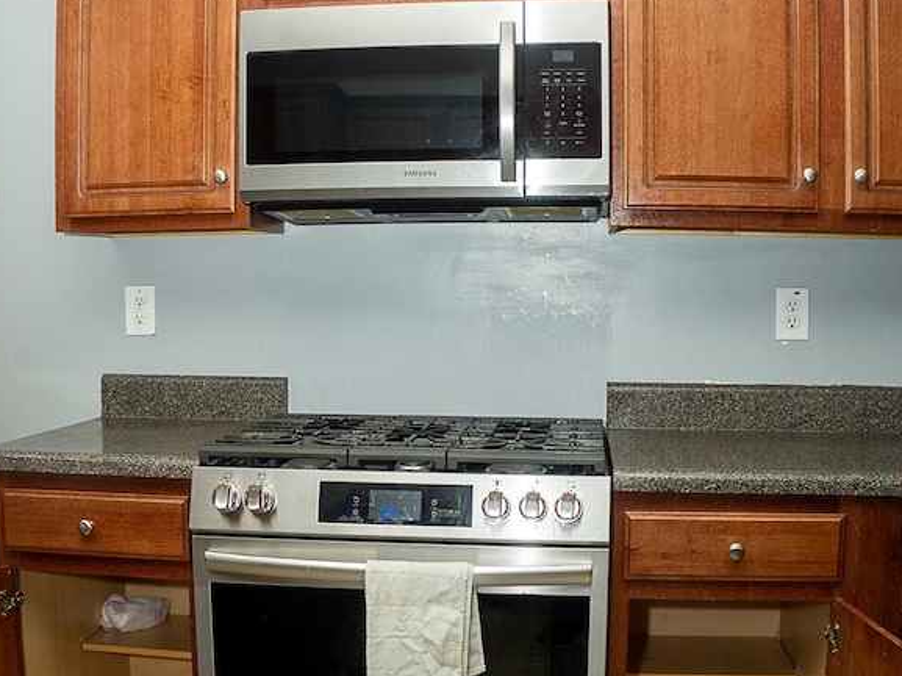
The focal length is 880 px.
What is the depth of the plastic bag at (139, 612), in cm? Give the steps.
Endpoints: (100, 611), (168, 615)
True size ≈ 16.6 cm
Apparent size = √((168 - 100)² + (615 - 611)²) = 68 px
Distance from the camera = focal length × true size / apparent size = 880 × 16.6 / 68 = 214.8 cm
